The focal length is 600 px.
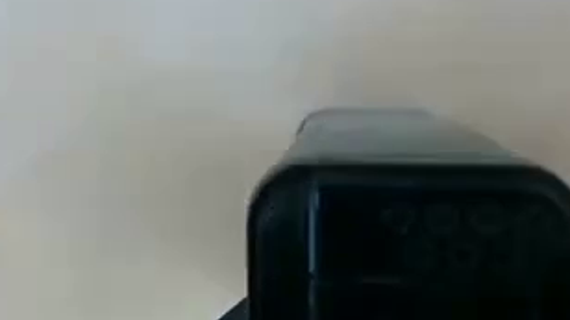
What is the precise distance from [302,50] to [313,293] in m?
0.086

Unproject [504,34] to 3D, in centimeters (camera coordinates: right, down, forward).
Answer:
(4.7, -2.7, 12.8)

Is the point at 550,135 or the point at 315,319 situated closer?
the point at 315,319

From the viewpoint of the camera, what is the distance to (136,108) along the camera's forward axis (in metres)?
0.142

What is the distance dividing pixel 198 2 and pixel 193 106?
2.3 cm

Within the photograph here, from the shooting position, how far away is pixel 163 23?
0.138 meters

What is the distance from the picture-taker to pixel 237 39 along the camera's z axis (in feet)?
0.446

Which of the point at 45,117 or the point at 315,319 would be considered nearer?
the point at 315,319

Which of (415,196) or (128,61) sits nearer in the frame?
(415,196)

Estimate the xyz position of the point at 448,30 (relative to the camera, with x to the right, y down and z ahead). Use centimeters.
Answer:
(3.5, -2.8, 12.9)

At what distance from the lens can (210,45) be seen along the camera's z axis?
0.449 feet

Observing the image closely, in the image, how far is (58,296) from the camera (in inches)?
5.95

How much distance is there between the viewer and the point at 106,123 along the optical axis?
0.143m

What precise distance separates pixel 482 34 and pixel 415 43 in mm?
14

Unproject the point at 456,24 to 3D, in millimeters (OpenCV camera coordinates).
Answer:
(37, -29, 129)

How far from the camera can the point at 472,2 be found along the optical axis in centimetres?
12.8

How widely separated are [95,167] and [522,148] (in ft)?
0.325

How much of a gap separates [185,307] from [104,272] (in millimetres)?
22

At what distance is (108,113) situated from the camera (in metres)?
0.143

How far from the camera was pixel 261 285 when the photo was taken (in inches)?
2.31

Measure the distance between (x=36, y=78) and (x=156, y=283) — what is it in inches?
2.22
